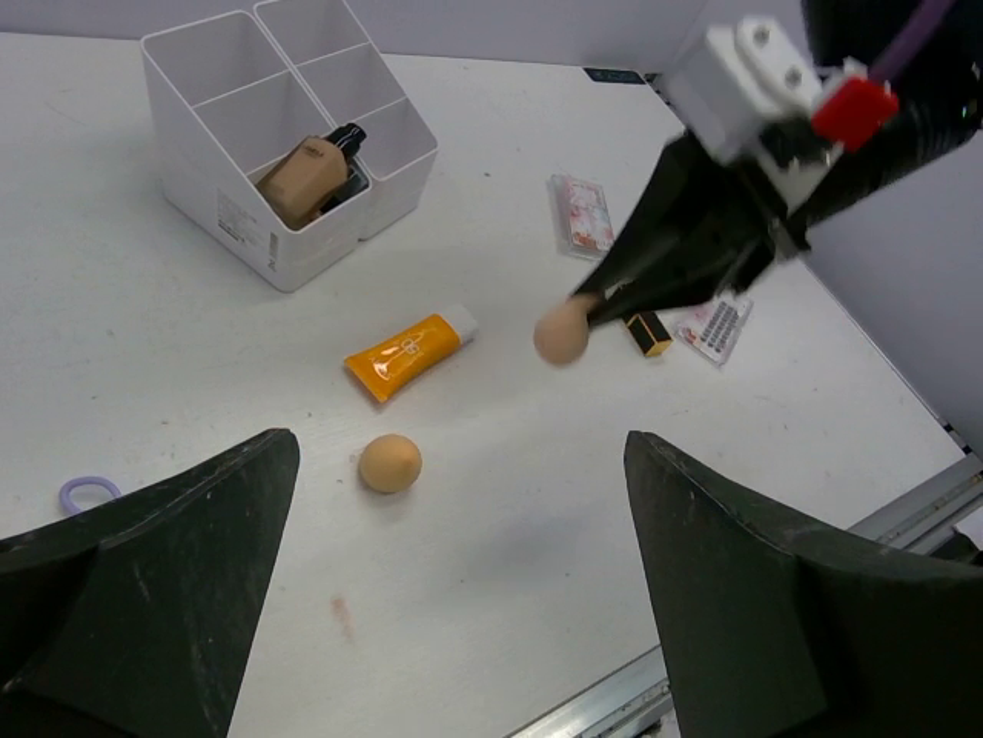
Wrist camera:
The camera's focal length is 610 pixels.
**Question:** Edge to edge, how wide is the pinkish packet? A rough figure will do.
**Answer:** 6cm

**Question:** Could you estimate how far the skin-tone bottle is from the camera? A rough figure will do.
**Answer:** 44cm

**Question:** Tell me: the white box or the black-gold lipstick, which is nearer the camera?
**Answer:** The white box

